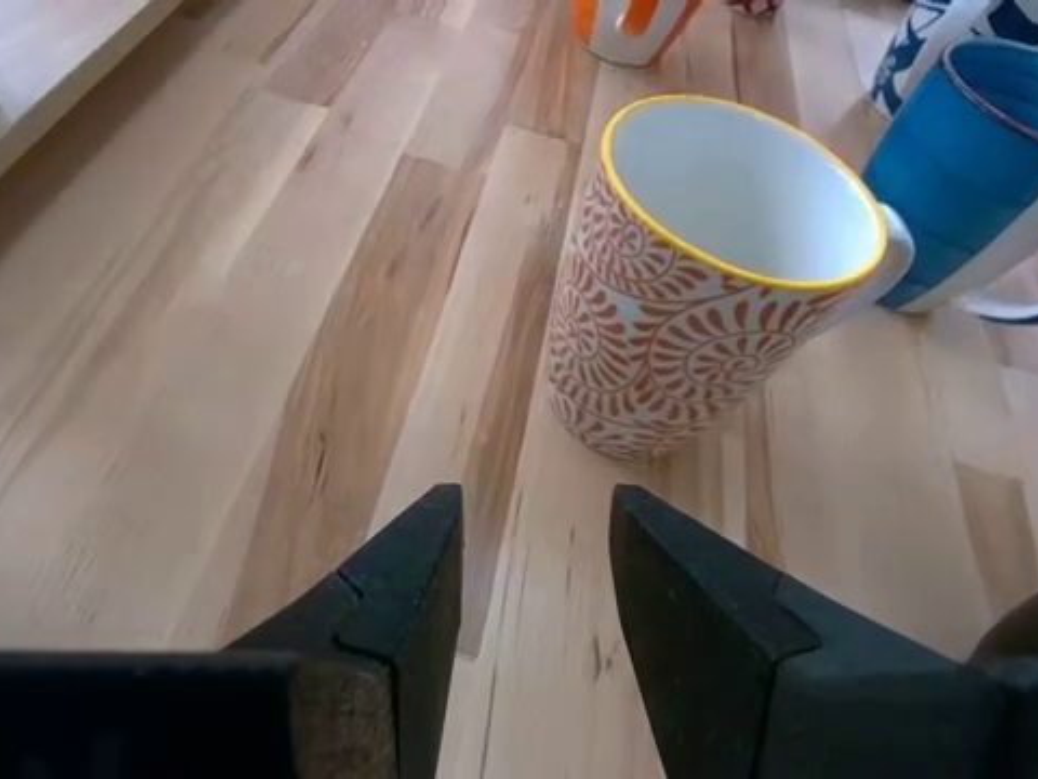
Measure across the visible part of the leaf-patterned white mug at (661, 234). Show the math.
Real span ≈ 8.4 cm
Endpoints: (599, 152), (768, 374)
Span in pixels = √((768 − 599)² + (374 − 152)²) = 279 px
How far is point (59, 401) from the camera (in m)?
0.237
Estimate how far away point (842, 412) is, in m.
0.303
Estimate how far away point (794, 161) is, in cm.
22.4
